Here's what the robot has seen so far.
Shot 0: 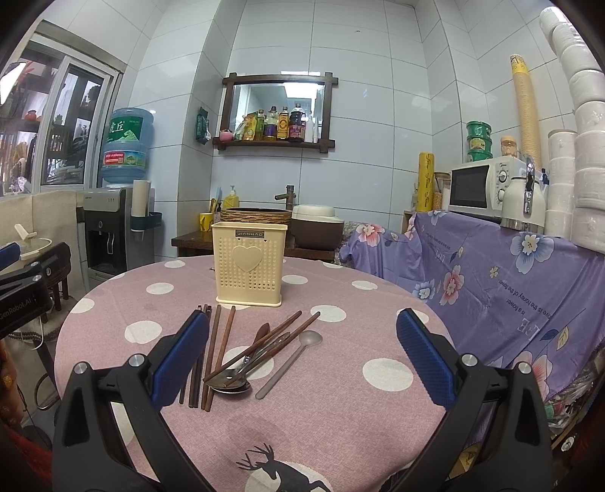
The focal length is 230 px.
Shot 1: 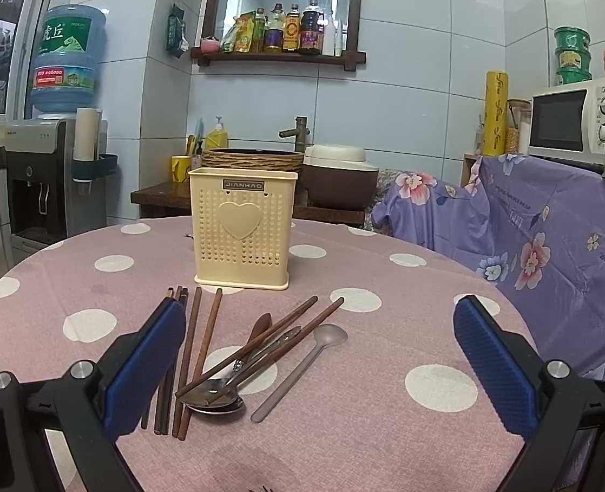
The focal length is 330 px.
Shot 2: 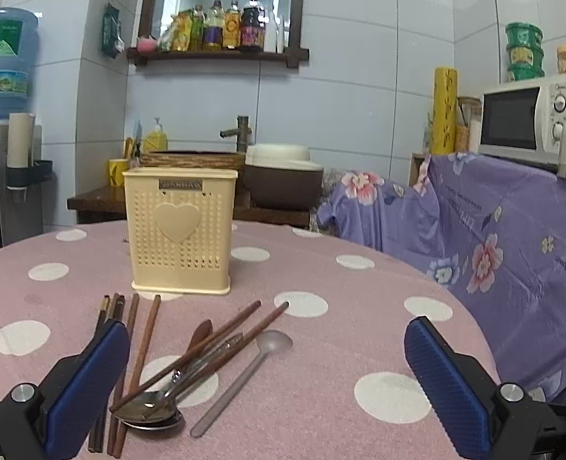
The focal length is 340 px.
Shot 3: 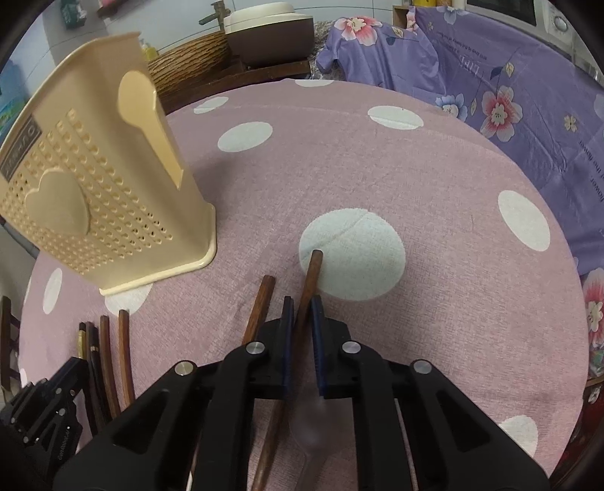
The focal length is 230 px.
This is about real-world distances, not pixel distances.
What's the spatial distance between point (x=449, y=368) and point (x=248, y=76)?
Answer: 68.0 cm
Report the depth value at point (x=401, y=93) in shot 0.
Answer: 125.5 cm
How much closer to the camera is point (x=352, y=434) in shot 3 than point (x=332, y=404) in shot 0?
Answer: 12.0 cm
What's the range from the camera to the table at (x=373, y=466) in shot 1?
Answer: 19.1 cm
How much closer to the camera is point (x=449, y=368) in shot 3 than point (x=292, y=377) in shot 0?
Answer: 15.6 cm
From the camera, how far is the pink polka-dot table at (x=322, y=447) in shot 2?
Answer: 20.5 cm
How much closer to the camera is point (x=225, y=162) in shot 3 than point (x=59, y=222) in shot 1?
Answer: 65.2 cm
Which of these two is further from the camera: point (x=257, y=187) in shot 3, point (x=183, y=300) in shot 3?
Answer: Point (x=257, y=187) in shot 3
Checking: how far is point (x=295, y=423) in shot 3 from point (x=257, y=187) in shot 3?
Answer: 17.6 cm
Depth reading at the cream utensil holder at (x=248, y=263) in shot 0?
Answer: 42.8 cm
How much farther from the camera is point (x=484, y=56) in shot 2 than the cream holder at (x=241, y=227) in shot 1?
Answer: 63.2 cm
